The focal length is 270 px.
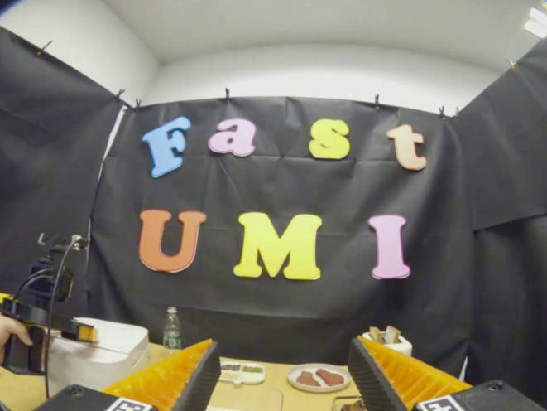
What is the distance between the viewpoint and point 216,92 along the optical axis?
142.7cm

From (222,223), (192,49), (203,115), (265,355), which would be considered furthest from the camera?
(192,49)

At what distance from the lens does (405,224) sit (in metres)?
1.040

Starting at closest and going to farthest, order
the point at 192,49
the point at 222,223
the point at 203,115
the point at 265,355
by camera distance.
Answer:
the point at 265,355
the point at 222,223
the point at 203,115
the point at 192,49

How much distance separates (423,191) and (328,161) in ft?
1.553

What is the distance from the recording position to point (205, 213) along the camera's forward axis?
114.1cm

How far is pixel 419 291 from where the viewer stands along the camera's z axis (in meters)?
0.934

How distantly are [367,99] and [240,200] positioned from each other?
3.334 feet

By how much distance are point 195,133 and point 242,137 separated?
9.94 inches

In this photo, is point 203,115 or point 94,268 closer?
point 94,268

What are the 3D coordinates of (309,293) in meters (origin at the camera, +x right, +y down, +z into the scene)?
(0.141, 0.392, 0.985)

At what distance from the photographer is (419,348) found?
83.7cm

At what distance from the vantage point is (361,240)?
3.423ft

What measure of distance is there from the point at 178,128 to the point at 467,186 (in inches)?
59.87

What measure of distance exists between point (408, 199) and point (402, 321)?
23.85 inches

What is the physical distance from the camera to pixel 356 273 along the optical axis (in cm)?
99.2

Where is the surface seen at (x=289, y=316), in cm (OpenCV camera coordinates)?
(6.1, 49.0, 95.6)

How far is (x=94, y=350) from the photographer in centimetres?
35.3

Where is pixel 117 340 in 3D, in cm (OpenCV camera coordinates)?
(-35.6, 32.3, 44.1)

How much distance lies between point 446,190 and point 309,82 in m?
1.257

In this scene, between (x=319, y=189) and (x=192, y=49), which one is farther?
(x=192, y=49)

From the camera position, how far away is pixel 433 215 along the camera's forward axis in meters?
1.053
